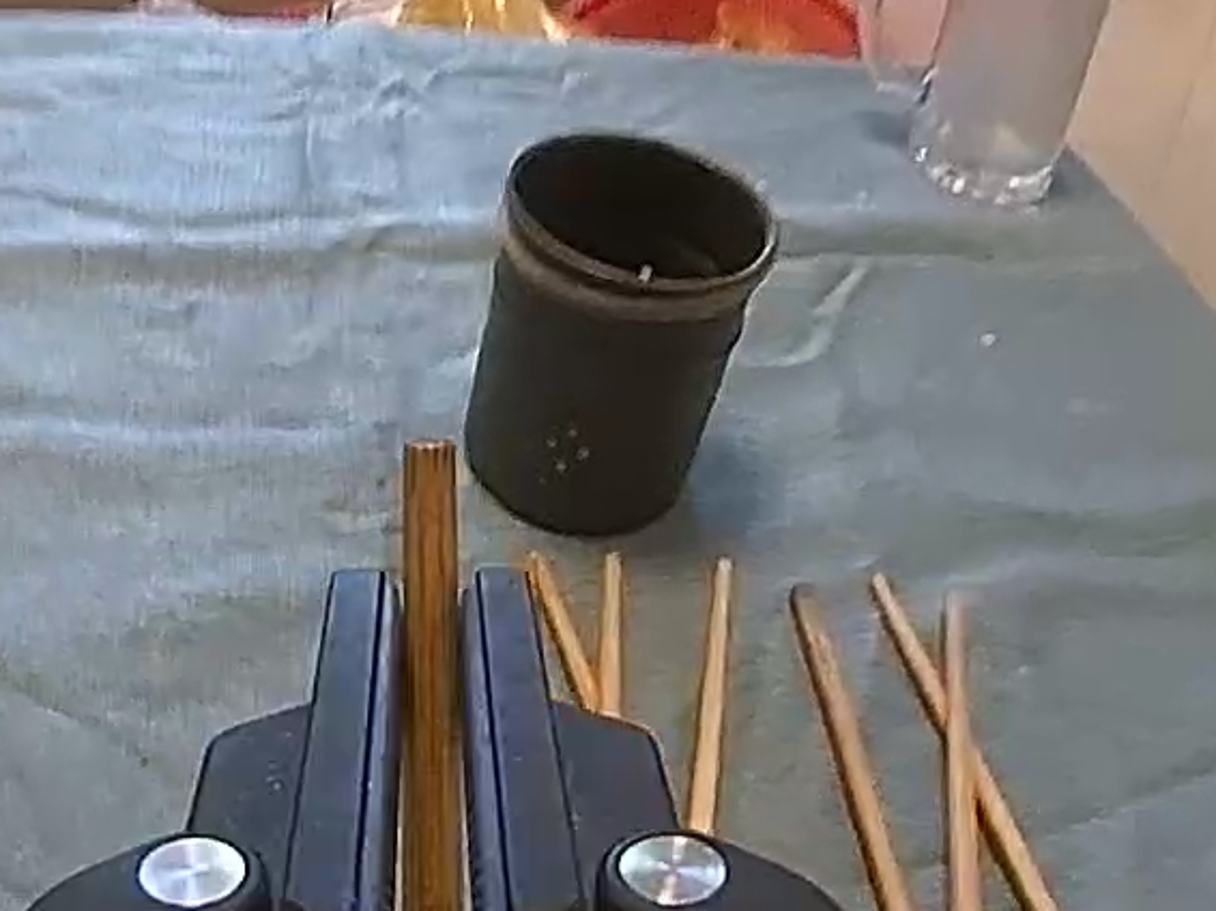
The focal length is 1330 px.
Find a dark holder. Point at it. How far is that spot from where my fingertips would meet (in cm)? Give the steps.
Where the fingertips would meet: pixel (430, 610), depth ≈ 13.1 cm
Dark holder: pixel (615, 342), depth ≈ 36.4 cm
Forward = object depth - fingertip depth = 36.4 - 13.1 = 23.3 cm
Right of the fingertips ≈ 5.1 cm
Down from the fingertips ≈ -1.4 cm
Total distance = √(forward² + right² + down²) = √(23.3² + 5.1² + (-1.4)²) = 23.9 cm
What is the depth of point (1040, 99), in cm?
60.8
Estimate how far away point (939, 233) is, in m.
0.591
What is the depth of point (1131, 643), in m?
0.383
